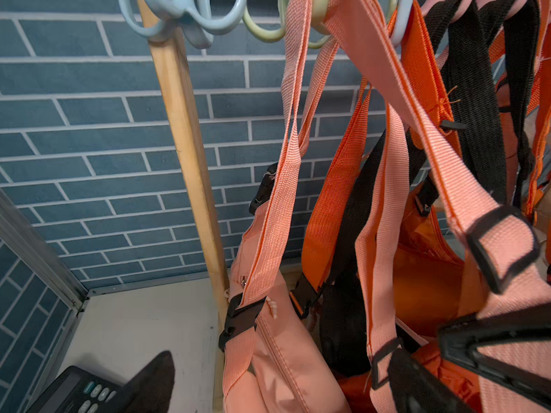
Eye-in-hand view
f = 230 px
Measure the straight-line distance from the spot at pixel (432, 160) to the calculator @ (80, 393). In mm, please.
approximately 552 millimetres

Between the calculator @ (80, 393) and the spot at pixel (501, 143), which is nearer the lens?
the spot at pixel (501, 143)

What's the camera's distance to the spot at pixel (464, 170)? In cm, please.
approximately 10.6 centimetres

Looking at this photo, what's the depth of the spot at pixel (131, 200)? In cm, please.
approximately 46.0 centimetres

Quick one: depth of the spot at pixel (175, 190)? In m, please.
approximately 0.464 metres

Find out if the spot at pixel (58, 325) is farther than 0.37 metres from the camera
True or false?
true

